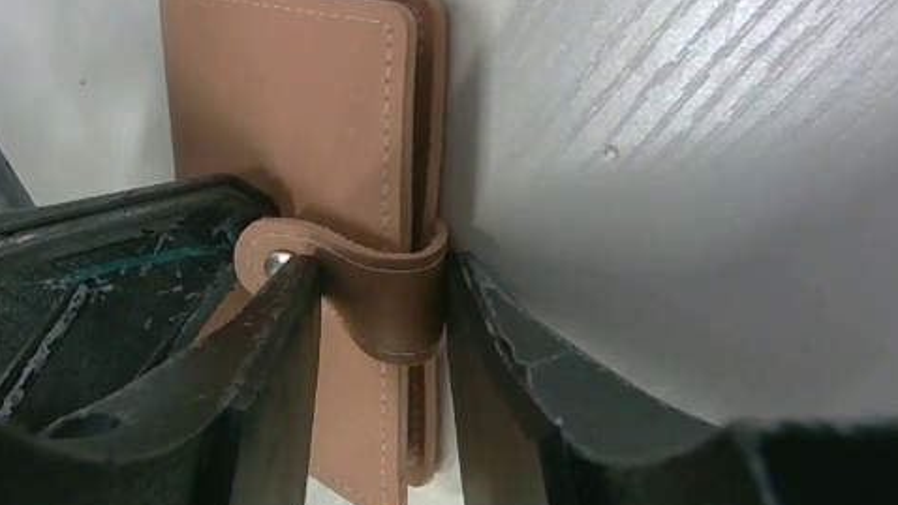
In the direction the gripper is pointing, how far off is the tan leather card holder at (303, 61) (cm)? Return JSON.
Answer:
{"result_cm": 2.7}
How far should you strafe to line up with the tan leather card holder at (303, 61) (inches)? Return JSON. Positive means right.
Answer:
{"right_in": -0.6}
